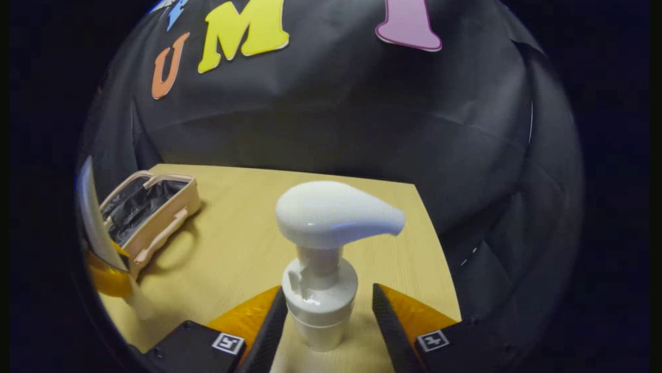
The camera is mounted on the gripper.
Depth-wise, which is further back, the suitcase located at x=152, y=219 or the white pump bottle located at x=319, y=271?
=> suitcase
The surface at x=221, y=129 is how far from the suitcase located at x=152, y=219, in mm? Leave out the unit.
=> 413
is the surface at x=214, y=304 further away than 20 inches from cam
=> No.
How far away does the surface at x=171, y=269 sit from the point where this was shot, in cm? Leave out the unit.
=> 26.3
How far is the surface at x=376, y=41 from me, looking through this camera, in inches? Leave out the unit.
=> 14.7
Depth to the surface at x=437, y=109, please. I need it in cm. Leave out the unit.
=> 43.6
